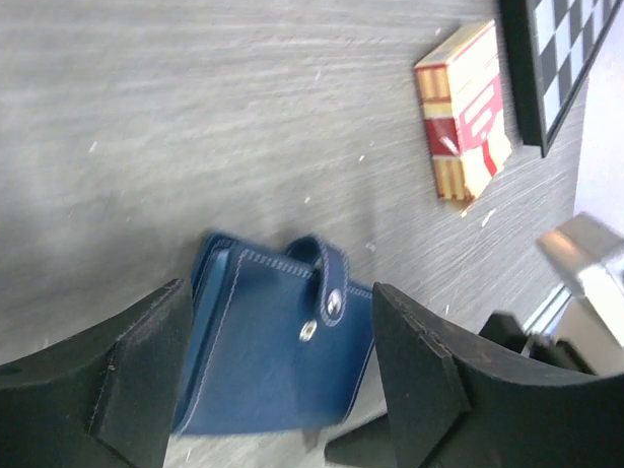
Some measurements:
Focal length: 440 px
**Question:** Relative to the camera, is the surface at (x=74, y=238) farther off than the surface at (x=466, y=394)?
a: No
b: Yes
**Answer:** b: Yes

**Question:** Which one is less deep in the scene, the surface at (x=256, y=276) or the surface at (x=77, y=453)?
a: the surface at (x=77, y=453)
b: the surface at (x=256, y=276)
**Answer:** a: the surface at (x=77, y=453)

**Question:** What's the camera depth reading for the surface at (x=219, y=249)?
a: 23.3cm
b: 51.3cm
c: 34.6cm
d: 15.7cm
**Answer:** d: 15.7cm

